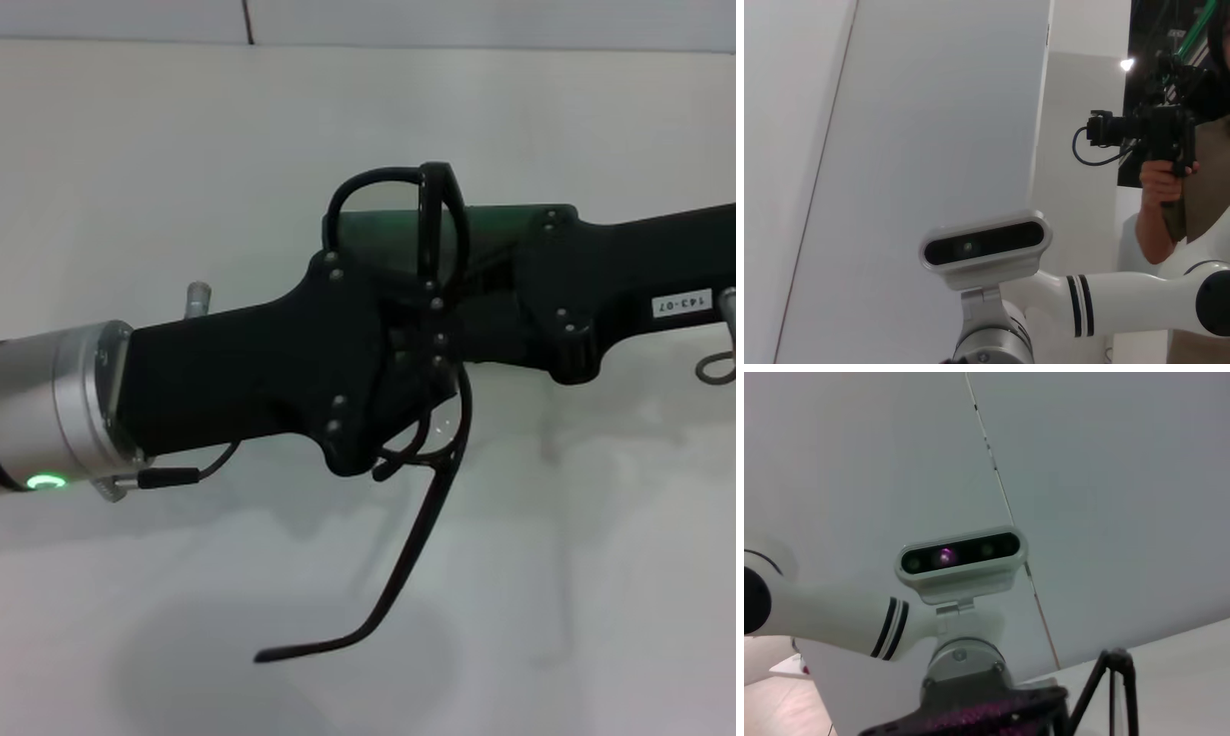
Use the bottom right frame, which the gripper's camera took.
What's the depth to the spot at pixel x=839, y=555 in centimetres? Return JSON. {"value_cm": 71.6}
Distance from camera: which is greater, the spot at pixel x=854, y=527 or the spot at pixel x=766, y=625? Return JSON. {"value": "spot at pixel x=854, y=527"}
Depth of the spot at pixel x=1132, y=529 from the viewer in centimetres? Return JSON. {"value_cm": 72.7}
